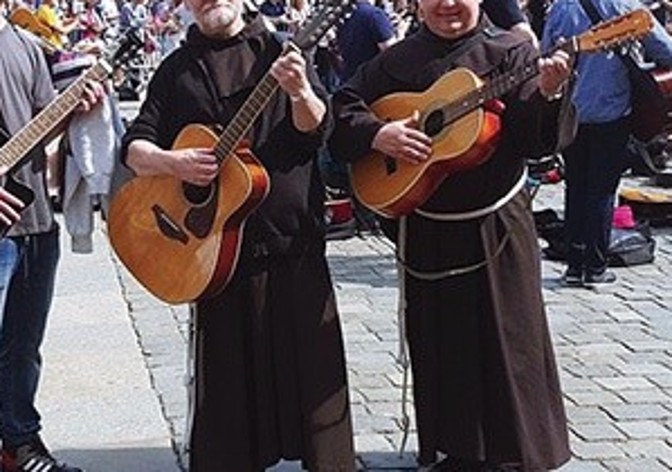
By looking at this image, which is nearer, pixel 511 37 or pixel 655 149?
pixel 511 37

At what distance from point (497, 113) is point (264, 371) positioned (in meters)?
1.24

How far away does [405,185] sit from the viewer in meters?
4.49

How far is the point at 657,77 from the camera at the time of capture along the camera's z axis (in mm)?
7450

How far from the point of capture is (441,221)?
4657 mm

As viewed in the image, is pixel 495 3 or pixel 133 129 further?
pixel 495 3

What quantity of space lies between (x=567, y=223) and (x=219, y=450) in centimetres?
448

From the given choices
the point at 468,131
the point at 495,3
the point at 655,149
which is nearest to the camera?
the point at 468,131

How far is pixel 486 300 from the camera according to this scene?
15.3ft

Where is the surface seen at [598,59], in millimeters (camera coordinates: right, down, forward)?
(1620, -1090, 7983)

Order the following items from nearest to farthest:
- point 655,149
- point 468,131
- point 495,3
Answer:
1. point 468,131
2. point 495,3
3. point 655,149

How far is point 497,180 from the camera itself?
15.3ft

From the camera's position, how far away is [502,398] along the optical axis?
15.3 ft

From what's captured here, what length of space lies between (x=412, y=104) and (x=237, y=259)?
848 mm

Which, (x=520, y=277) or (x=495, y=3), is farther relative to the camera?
(x=495, y=3)

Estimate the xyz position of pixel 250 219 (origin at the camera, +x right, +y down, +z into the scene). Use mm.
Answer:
(-300, -60, 4518)

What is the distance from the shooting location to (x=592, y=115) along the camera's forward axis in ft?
26.2

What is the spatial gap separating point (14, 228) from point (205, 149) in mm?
757

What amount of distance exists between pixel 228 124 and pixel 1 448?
1.63 m

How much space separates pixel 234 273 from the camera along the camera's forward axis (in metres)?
4.53

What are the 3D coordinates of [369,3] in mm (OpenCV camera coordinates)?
(254, -1754, 9667)

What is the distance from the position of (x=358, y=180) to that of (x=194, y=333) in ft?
2.69

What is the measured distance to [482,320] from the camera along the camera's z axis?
4.68 m
